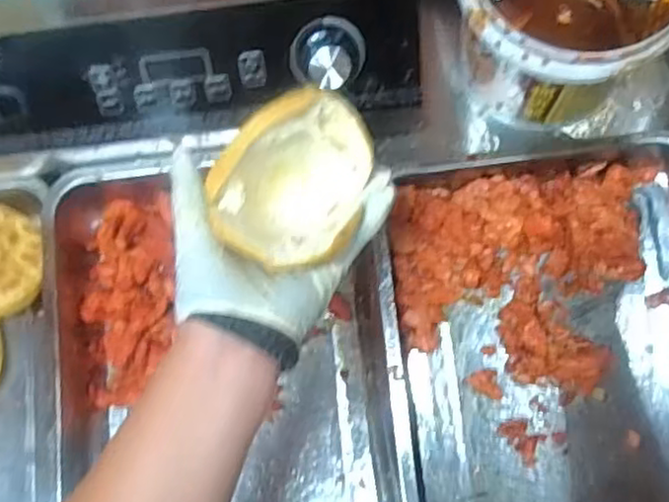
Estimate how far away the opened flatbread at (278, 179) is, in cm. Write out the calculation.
Edge pixels: (295, 89), (295, 271)
True size: about 11.3 cm
Size in the image = 271 - 89 = 182 px
Focal length: about 680 px
Depth = focal length * true size / size in the image = 680 * 11.3 / 182 = 42.2 cm
